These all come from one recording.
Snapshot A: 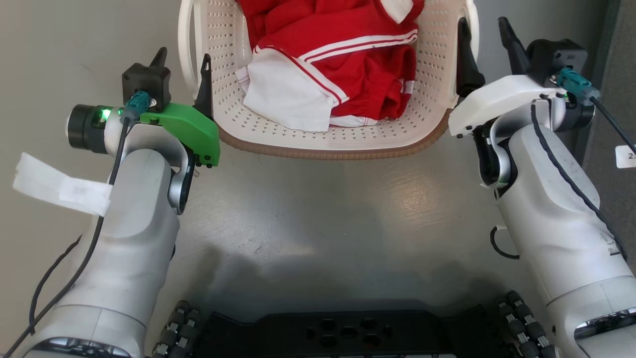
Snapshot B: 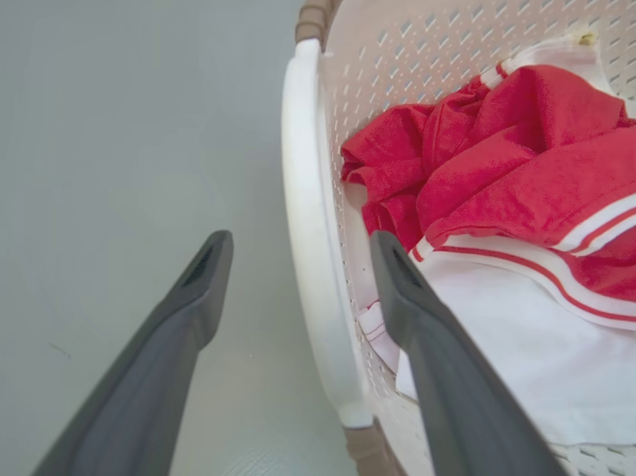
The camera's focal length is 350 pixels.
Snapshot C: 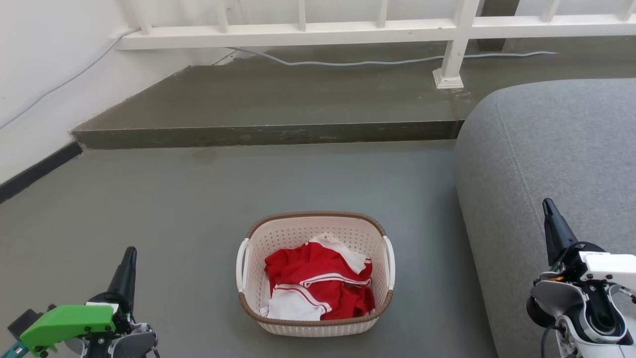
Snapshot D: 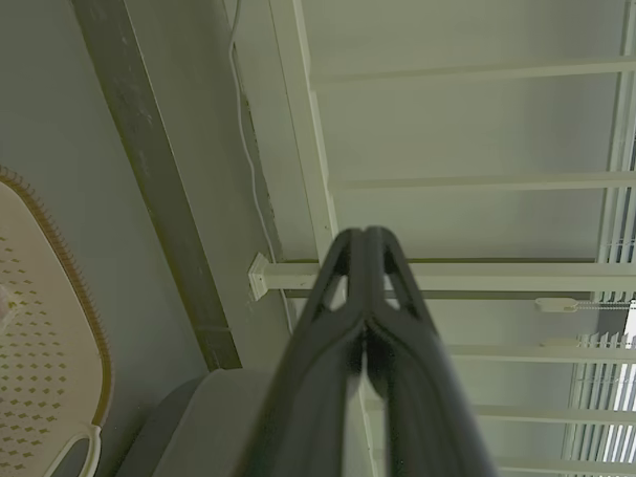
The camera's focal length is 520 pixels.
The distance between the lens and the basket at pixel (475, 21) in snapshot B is 6.4 inches.
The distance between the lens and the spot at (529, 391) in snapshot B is 6.5 inches.
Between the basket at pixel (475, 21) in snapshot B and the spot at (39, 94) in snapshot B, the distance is 11.6 inches.
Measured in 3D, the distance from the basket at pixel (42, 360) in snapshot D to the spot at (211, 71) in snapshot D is 21.5 inches.
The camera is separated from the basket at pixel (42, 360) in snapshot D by 20.1 inches.
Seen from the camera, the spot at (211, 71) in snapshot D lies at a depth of 34.1 inches.
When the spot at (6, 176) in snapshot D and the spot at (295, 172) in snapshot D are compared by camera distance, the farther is the spot at (295, 172) in snapshot D.
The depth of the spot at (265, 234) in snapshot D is 43.6 inches.
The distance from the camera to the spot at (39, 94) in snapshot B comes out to 9.2 inches.
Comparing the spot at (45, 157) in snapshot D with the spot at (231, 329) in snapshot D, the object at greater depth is the spot at (231, 329) in snapshot D.
